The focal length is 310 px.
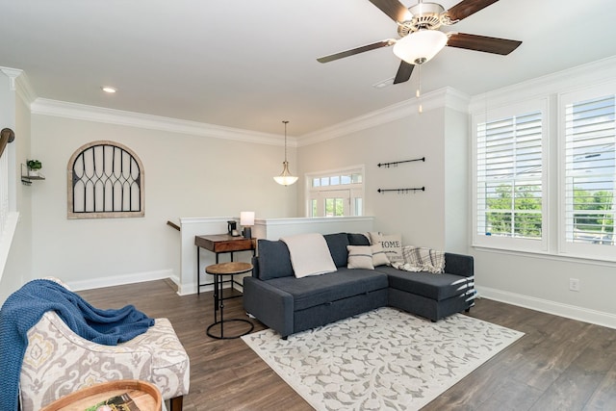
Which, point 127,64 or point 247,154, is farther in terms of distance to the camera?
point 247,154

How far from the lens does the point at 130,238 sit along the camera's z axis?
5.02m

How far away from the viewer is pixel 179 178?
546cm

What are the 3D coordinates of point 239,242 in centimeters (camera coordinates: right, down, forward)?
(-90, 48, 401)

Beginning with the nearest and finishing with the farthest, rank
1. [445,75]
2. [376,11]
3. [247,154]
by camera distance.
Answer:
[376,11] → [445,75] → [247,154]

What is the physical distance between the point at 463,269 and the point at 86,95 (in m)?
5.39

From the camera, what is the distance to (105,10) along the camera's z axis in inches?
91.5

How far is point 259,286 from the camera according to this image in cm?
329

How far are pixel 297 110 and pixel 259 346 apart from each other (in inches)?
135

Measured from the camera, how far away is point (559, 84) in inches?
140

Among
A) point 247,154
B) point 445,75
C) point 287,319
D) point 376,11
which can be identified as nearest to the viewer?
point 376,11

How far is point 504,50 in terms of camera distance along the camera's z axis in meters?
2.18

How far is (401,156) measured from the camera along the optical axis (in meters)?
4.64

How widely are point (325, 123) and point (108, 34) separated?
3615 millimetres

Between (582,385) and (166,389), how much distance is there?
282cm

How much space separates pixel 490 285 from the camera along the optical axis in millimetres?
4211

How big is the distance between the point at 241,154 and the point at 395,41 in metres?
4.58

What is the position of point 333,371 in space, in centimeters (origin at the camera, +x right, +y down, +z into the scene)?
(20, 130, 241)

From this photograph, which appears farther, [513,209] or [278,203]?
[278,203]

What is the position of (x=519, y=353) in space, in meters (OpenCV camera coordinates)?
(1.84, 1.29, 2.66)

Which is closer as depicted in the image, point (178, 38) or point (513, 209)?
point (178, 38)

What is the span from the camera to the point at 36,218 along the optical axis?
4363 mm

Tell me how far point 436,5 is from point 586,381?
9.30ft
